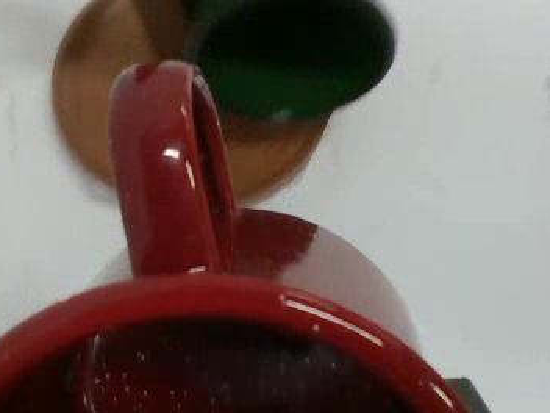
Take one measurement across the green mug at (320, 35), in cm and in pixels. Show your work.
Physical size ≈ 7.9 cm
Edge pixels: (191, 35), (392, 35)
Apparent size = 392 − 191 = 201 px
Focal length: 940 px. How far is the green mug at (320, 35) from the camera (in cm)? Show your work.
Depth = focal length × physical size / apparent size = 940 × 7.9 / 201 = 36.9 cm
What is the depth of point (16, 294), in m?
0.477
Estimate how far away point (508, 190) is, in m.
0.471
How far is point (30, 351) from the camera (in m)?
0.132
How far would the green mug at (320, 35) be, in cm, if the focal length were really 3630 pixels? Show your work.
Depth = focal length × physical size / apparent size = 3630 × 7.9 / 201 = 142.7 cm
